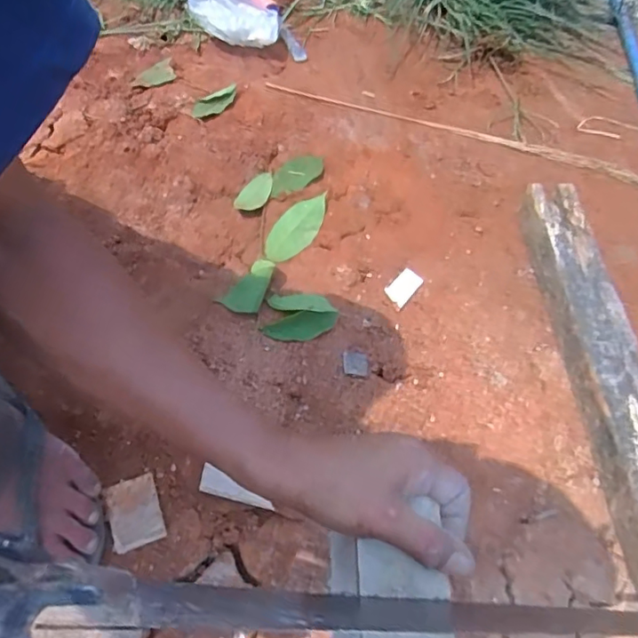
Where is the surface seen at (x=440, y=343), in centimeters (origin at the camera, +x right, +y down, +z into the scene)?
(13.1, 2.3, 65.4)

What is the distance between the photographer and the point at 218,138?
0.71 m

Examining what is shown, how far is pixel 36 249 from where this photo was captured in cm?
30.7

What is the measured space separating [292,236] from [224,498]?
0.31 m

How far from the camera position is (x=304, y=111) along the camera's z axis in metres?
0.80

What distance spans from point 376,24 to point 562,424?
672 mm

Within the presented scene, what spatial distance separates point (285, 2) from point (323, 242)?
506 millimetres

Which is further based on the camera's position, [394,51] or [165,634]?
[394,51]

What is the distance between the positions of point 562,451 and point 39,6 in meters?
0.61

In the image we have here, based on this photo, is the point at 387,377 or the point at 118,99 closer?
the point at 387,377

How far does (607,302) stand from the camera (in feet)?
2.10

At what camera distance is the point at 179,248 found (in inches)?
24.82

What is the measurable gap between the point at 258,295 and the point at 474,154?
15.77 inches

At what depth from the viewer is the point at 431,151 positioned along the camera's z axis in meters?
0.79

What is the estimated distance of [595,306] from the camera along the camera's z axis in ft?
2.09

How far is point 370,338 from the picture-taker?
0.64 meters

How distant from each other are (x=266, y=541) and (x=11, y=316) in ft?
1.09

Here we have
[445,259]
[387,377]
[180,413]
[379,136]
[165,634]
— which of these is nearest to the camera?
[180,413]

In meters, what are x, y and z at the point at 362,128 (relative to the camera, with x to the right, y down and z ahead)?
(0.059, -0.280, 0.793)

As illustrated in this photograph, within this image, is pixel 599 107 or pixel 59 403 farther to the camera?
pixel 599 107

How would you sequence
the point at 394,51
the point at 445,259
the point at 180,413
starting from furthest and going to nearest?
the point at 394,51 → the point at 445,259 → the point at 180,413

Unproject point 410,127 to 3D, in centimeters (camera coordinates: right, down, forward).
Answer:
(13.0, -28.5, 81.2)

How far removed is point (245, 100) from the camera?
2.509 ft
